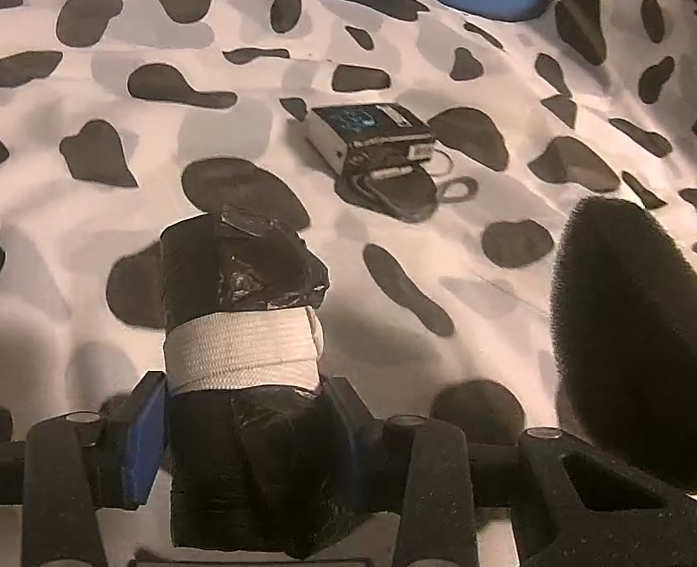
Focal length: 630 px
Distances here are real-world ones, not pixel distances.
Prompt: how far away is pixel [78, 283] from pixel [126, 290]
Response: About 2.3 centimetres

Prompt: Find the real distance, not the image one, between the box at [372, 133] and pixel [250, 206].
Response: About 9.4 centimetres

Prompt: Distance of pixel [435, 83] from the lens?
Response: About 49.4 centimetres

